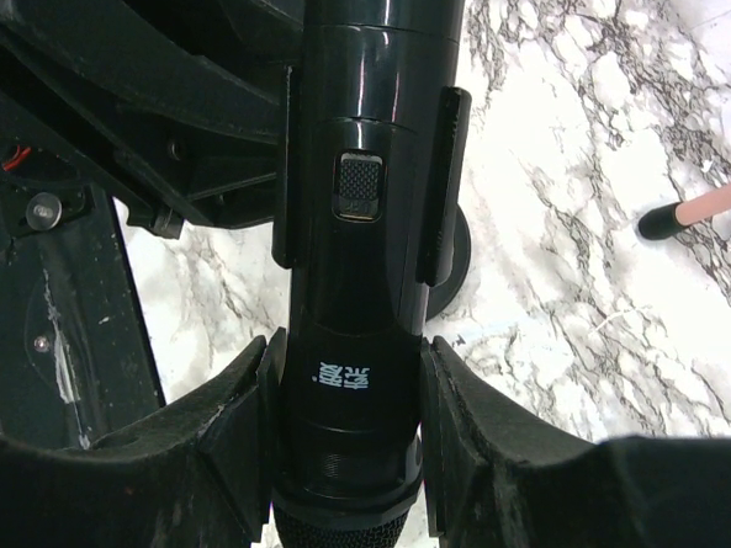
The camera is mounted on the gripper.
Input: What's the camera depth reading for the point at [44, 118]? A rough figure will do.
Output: The depth of the point at [44, 118] is 5 in.
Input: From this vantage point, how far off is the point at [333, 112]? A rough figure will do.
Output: By my estimate, the point at [333, 112] is 4 in from the camera.
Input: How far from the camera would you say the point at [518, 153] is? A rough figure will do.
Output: The point at [518, 153] sits 13 in from the camera.
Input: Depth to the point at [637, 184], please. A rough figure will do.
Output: The point at [637, 184] sits 12 in from the camera.
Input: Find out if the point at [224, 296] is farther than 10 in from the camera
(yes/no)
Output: Yes.
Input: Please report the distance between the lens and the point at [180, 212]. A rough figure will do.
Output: The point at [180, 212] sits 7 in from the camera.
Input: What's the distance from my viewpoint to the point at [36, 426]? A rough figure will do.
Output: The camera's distance to the point at [36, 426] comes out to 14 in.
